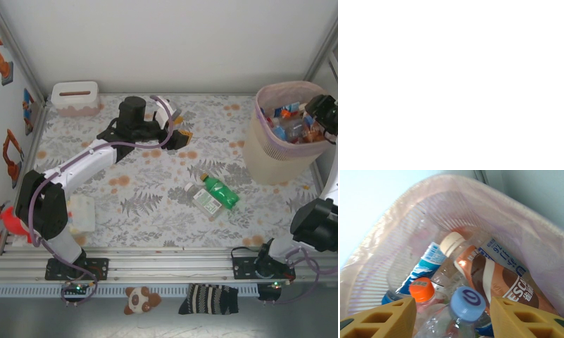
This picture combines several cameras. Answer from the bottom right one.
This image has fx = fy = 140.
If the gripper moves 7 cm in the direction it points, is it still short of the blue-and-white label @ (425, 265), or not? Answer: yes
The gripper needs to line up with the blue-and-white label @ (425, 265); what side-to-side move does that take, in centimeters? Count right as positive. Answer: -3.7
